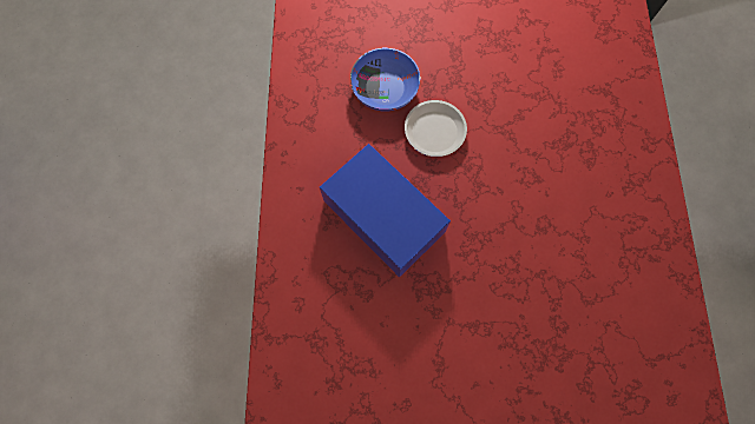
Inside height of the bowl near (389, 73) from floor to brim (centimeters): 3.2
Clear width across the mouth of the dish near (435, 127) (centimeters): 9.8
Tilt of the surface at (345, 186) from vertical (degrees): 90
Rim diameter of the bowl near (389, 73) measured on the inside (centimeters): 11.7
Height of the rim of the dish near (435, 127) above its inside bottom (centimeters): 1.4
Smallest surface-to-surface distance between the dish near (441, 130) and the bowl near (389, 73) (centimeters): 1.3
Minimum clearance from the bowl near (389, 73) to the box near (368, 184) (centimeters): 8.0
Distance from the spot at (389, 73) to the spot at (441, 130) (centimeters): 14.3
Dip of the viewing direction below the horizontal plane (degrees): 73
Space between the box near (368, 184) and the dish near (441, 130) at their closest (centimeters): 6.5
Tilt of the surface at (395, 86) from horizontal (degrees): 0
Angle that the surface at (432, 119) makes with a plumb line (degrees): 90
